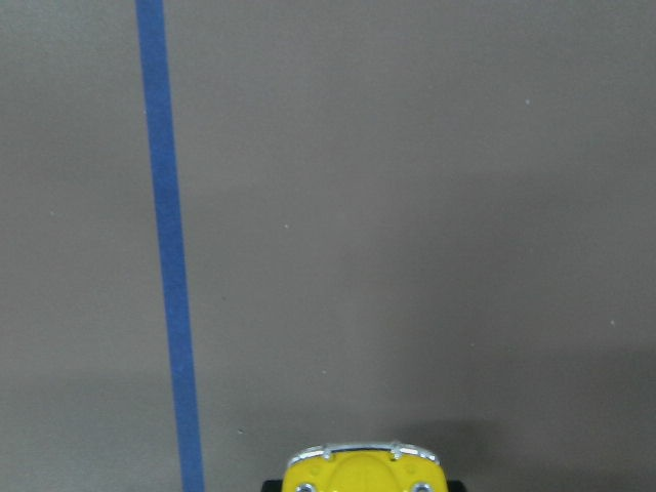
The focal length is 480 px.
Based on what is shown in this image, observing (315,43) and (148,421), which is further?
(148,421)

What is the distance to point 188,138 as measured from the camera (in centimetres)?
18.8

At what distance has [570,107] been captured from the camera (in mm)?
185

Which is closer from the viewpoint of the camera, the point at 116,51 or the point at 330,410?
the point at 116,51

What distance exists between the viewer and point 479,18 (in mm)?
179

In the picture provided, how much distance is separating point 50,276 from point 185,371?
0.226 ft

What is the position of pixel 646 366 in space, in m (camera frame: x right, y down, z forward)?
(0.140, 0.052, 0.208)

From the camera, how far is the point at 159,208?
19.3 cm

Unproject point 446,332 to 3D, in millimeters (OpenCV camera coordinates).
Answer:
(51, 36, 204)

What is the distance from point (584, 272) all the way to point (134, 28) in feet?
0.67

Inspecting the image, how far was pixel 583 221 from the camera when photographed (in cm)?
19.5

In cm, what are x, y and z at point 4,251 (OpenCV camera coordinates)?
(-13.4, 0.2, 19.7)

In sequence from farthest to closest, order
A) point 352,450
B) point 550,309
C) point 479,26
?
1. point 550,309
2. point 479,26
3. point 352,450

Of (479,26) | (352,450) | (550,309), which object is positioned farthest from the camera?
(550,309)

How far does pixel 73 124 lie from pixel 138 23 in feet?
0.15

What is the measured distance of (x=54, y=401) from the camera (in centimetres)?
21.0

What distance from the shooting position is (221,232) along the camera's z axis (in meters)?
0.20

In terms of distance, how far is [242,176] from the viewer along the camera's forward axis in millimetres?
191

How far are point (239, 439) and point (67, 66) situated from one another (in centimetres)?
17.0

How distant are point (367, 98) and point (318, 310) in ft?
0.29

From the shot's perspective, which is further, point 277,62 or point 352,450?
point 277,62

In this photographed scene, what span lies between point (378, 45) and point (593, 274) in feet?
0.42

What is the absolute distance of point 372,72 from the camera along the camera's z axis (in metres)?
0.18
